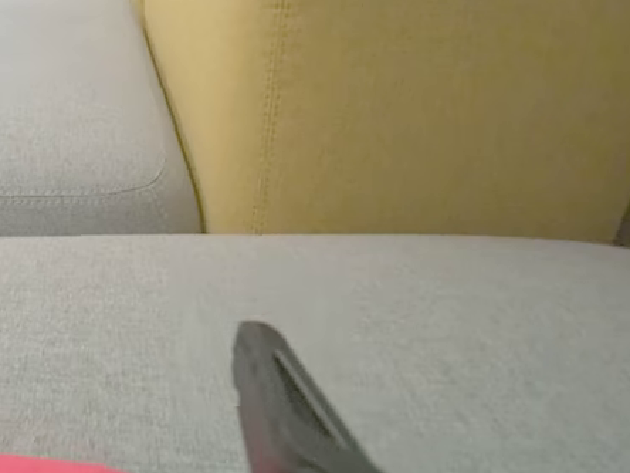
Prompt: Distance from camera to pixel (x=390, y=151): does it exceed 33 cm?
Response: Yep.

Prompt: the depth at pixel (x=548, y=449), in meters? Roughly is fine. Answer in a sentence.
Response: The z-distance from the camera to pixel (x=548, y=449) is 0.28 m.

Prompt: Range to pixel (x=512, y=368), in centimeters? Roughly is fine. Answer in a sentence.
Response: From the lens, pixel (x=512, y=368) is about 33 cm away.

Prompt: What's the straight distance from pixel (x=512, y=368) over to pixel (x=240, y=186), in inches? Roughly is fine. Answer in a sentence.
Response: The estimated distance from pixel (x=240, y=186) to pixel (x=512, y=368) is 12 in.

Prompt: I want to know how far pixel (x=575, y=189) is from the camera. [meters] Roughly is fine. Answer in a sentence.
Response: From the viewpoint of this photo, pixel (x=575, y=189) is 0.59 m away.

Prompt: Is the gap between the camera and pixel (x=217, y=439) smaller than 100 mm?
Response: Nope.

